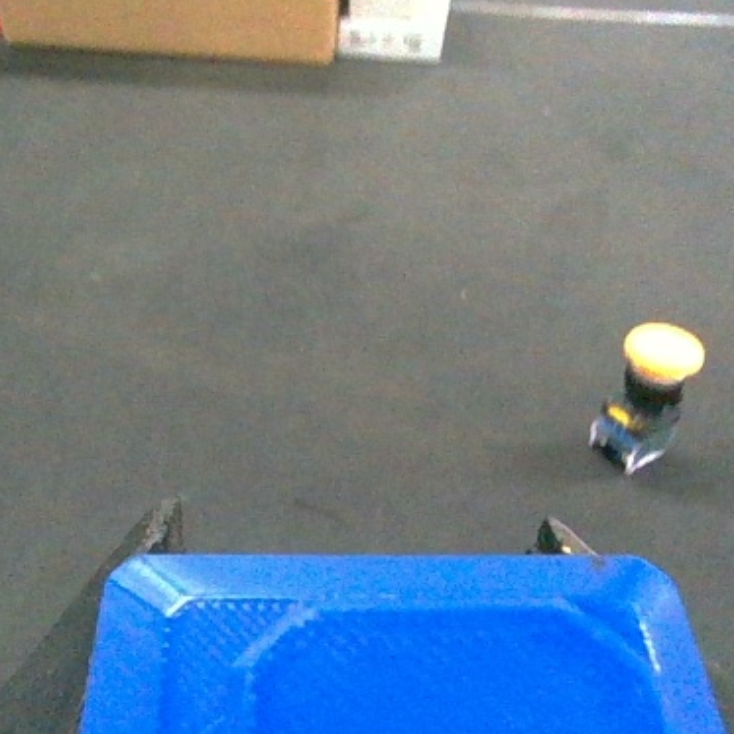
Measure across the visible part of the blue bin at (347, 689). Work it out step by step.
Actual size ≈ 4.9 cm
Edge pixels: (89, 689), (709, 689)
Size in the image = 709 − 89 = 620 px
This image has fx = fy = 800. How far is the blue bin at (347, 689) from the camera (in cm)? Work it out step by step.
Depth = focal length × actual size / size in the image = 800 × 4.9 / 620 = 6.3 cm
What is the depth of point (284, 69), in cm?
103.3
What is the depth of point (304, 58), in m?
1.05
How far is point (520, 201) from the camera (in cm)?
74.3
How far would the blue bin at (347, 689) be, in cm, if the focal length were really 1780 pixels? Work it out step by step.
Depth = focal length × actual size / size in the image = 1780 × 4.9 / 620 = 14.1 cm
